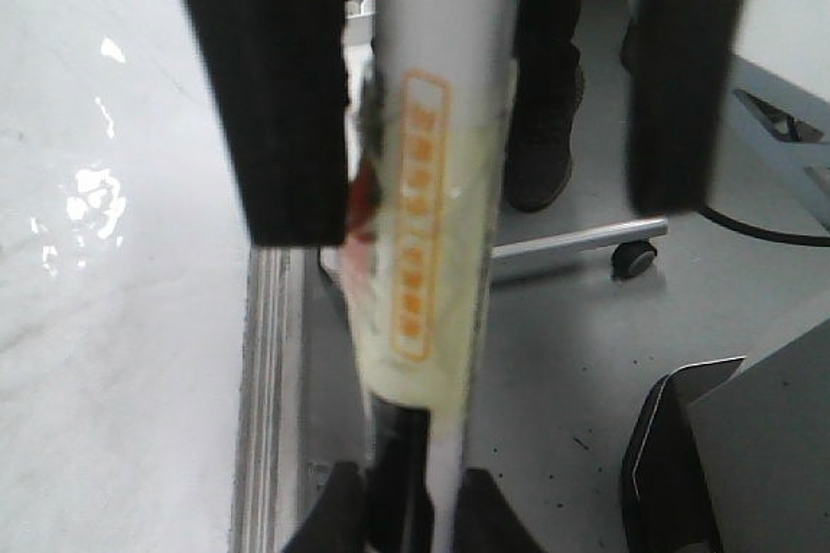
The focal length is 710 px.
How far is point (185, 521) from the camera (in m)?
0.189
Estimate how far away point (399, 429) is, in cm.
9.3
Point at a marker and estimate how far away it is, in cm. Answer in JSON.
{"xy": [426, 289], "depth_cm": 8.4}
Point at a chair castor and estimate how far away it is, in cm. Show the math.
Location: (632, 259)
Edge pixels: (610, 263), (656, 256)
Apparent size = sqrt((656 - 610)**2 + (263 - 256)**2) = 47 px
Physical size ~ 6.7 cm
Distance from the camera = focal length * physical size / apparent size = 710 * 6.7 / 47 = 101.2 cm
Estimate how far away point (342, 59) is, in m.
0.077
